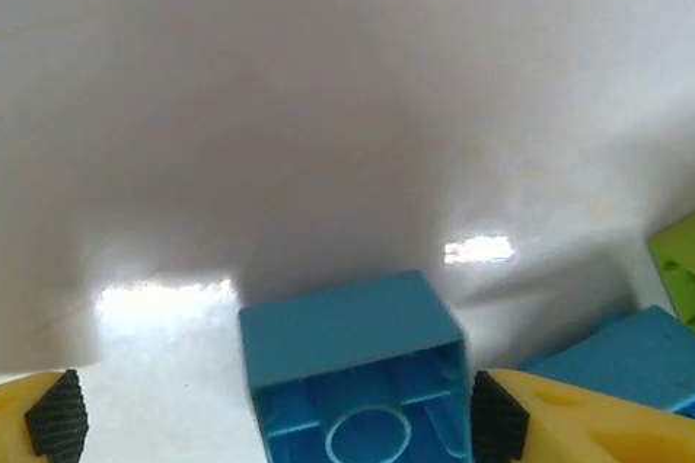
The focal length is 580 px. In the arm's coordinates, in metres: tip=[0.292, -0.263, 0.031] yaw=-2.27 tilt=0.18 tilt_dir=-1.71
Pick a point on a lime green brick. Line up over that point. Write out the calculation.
Lime green brick: pixel (692, 248)
Where the gripper would land: (274, 398)
Gap right in the picture ≈ 0.077 m
Gap up in the picture ≈ 0.019 m
Picture right, in the arm's axes = (cos(yaw), sin(yaw)) = (cos(-2.27), sin(-2.27)) = (-0.644, -0.765)
Picture up, in the arm's axes = (-sin(yaw), cos(yaw)) = (0.765, -0.644)
Move = gap right * picture right + gap up * picture up = 0.077 * (-0.644, -0.765) + 0.019 * (0.765, -0.644) = (-0.035, -0.071) m
New position = tip + move = (0.292, -0.263) + (-0.035, -0.071) = (0.257, -0.334) m
Length of the move = sqrt((-0.035)^2 + (-0.071)^2) = 0.079 m
Lined up before the move (within 0.02 m)? 0.079 >= 0.02, so no
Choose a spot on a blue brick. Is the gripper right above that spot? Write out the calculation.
Blue brick: pixel (356, 369)
Where the gripper would land: (274, 398)
Gap right in the picture ≈ 0.012 m
Gap up in the picture ≈ 0.009 m
Picture right, in the arm's axes = (cos(yaw), sin(yaw)) = (cos(-2.27), sin(-2.27)) = (-0.644, -0.765)
Picture up, in the arm's axes = (-sin(yaw), cos(yaw)) = (0.765, -0.644)
Move = gap right * picture right + gap up * picture up = 0.012 * (-0.644, -0.765) + 0.009 * (0.765, -0.644) = (-0.001, -0.015) m
New position = tip + move = (0.292, -0.263) + (-0.001, -0.015) = (0.291, -0.278) m
Length of the move = sqrt((-0.001)^2 + (-0.015)^2) = 0.015 m
Lined up (within 0.02 m)? 0.015 < 0.02, so yes
